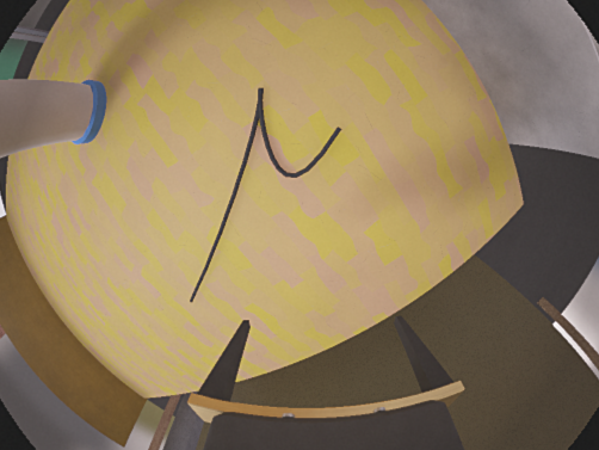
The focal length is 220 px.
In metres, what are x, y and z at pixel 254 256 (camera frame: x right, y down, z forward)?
(-0.048, 0.033, 0.226)

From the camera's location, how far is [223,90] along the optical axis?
0.169 meters

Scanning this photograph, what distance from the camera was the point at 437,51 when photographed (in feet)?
0.466

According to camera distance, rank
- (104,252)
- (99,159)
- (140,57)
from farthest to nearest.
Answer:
(104,252), (99,159), (140,57)

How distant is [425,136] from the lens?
0.579ft

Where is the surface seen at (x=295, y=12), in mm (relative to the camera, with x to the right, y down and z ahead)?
(-5, -208, 139)

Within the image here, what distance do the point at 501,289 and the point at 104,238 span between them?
79.6 cm

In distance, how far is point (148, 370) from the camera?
13.82 inches

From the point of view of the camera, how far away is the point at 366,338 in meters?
0.549

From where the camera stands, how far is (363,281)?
0.761 ft

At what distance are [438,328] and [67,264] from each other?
858 millimetres

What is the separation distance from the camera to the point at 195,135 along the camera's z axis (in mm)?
185

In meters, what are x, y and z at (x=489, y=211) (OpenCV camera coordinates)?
(0.239, -0.017, 0.198)

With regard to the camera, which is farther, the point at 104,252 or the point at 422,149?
the point at 104,252

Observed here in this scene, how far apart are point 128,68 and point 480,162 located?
43.1 cm

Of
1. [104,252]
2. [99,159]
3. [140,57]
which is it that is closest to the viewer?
[140,57]

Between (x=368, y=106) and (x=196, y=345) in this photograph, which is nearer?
(x=368, y=106)

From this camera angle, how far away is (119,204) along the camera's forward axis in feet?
0.693

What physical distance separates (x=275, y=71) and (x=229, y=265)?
206 mm

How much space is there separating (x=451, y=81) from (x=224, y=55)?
23.4cm

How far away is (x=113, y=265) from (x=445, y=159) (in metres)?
0.463

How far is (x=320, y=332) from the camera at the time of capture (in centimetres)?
26.2
